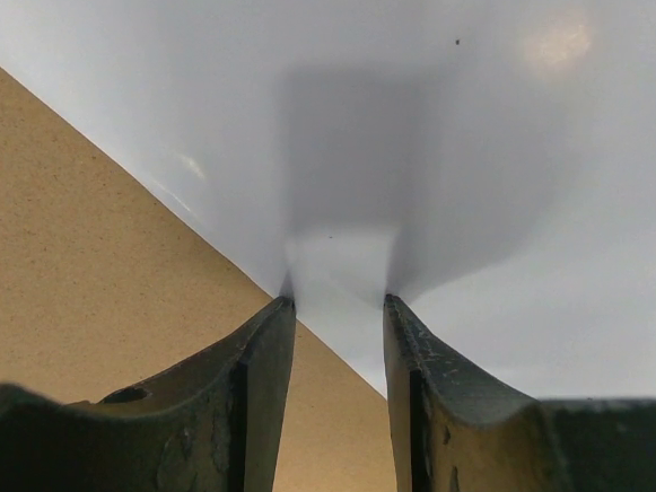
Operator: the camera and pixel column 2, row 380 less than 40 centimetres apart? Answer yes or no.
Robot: Yes.
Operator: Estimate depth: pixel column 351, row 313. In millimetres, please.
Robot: 156 millimetres, roughly.
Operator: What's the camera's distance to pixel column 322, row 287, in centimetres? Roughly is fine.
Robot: 15 centimetres.
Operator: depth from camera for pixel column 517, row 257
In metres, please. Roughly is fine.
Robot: I'd say 0.14 metres.
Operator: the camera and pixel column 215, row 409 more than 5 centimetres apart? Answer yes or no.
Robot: Yes.
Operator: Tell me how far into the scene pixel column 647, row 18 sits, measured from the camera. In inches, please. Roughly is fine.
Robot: I'd estimate 4 inches.
